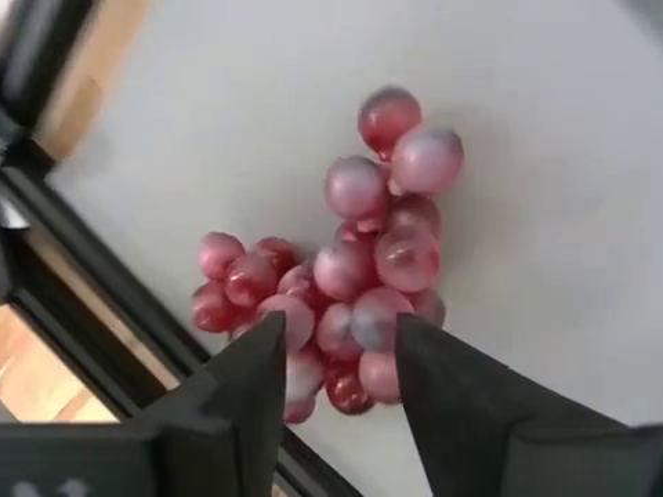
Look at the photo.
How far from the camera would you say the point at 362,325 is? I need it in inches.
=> 4.5 in.
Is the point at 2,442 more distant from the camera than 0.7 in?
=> Yes.
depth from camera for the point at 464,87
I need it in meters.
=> 0.137 m.
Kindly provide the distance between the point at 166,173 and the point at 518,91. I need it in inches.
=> 5.0 in.
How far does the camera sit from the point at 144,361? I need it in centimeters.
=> 21.0 cm.
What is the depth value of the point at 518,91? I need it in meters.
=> 0.133 m.
